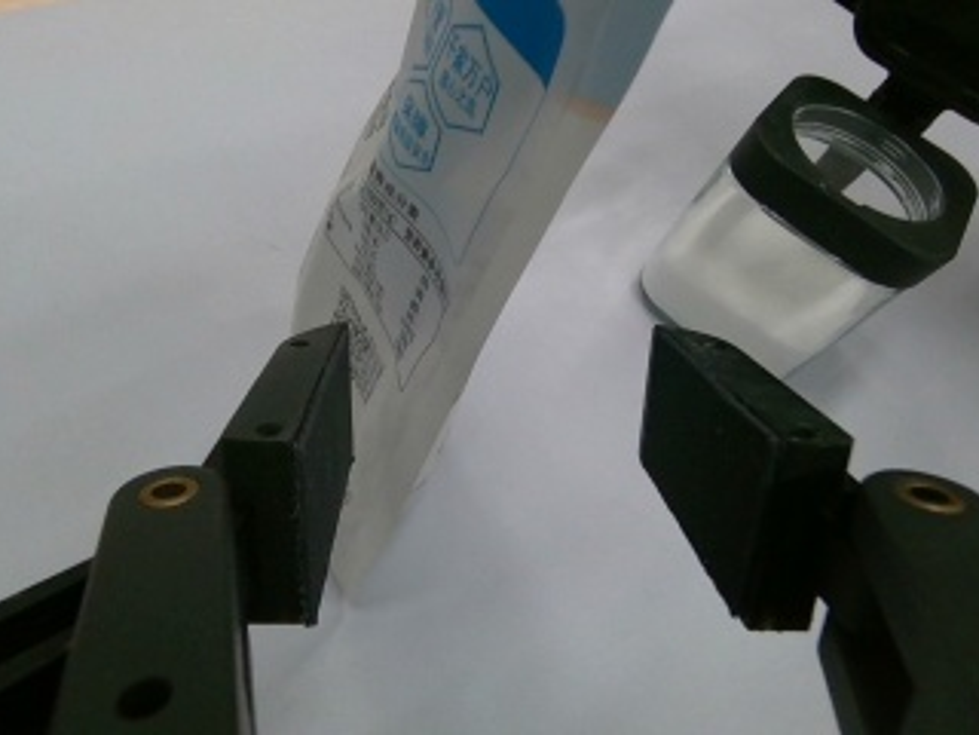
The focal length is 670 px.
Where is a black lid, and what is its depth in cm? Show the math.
Position in the image: (891, 252)
Endpoints: (760, 116), (957, 251)
Size in pixels = sqrt((957 - 760)^2 + (251 - 116)^2) = 239 px
Real size ≈ 7.2 cm
Depth = focal length * real size / size in pixels = 670 * 7.2 / 239 = 20.2 cm
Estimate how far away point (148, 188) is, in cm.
24.2
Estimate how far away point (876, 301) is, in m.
0.217
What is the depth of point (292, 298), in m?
0.230
